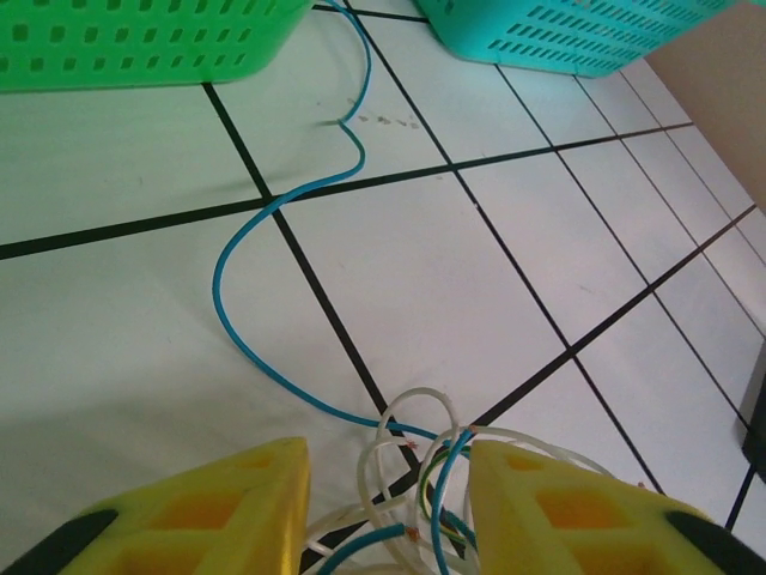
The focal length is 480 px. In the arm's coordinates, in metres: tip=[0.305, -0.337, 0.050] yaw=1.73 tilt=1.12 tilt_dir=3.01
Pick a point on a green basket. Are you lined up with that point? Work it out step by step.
Green basket: pixel (56, 42)
Going straight down, the gripper lands at: (306, 494)
Offset right in the picture ≈ -0.088 m
Offset up in the picture ≈ 0.091 m
Picture right, in the arm's axes = (cos(yaw), sin(yaw)) = (cos(1.73), sin(1.73)) = (-0.159, 0.987)
Picture up, in the arm's axes = (-sin(yaw), cos(yaw)) = (-0.987, -0.159)
Move = offset right × picture right + offset up × picture up = -0.088 × (-0.159, 0.987) + 0.091 × (-0.987, -0.159) = (-0.076, -0.101) m
New position = tip + move = (0.305, -0.337) + (-0.076, -0.101) = (0.229, -0.438) m
Distance to move = √((-0.076)² + (-0.101)²) = 0.126 m
Lined up (within 0.02 m)? 0.126 ≥ 0.02, so no
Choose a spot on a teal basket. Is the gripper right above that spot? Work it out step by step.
Teal basket: pixel (583, 38)
Going straight down, the gripper lands at: (306, 494)
Offset right in the picture ≈ 0.138 m
Offset up in the picture ≈ 0.269 m
Picture right, in the arm's axes = (cos(yaw), sin(yaw)) = (cos(1.73), sin(1.73)) = (-0.159, 0.987)
Picture up, in the arm's axes = (-sin(yaw), cos(yaw)) = (-0.987, -0.159)
Move = offset right × picture right + offset up × picture up = 0.138 × (-0.159, 0.987) + 0.269 × (-0.987, -0.159) = (-0.287, 0.093) m
New position = tip + move = (0.305, -0.337) + (-0.287, 0.093) = (0.018, -0.244) m
Distance to move = √((-0.287)² + 0.093²) = 0.302 m
Lined up (within 0.02 m)? 0.302 ≥ 0.02, so no
